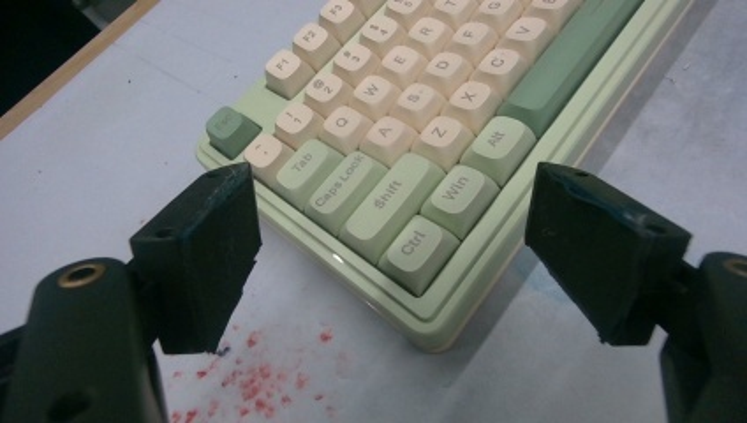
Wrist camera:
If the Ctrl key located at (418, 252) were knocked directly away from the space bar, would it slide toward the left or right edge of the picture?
left

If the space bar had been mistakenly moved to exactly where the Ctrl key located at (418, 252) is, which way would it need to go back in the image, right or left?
right

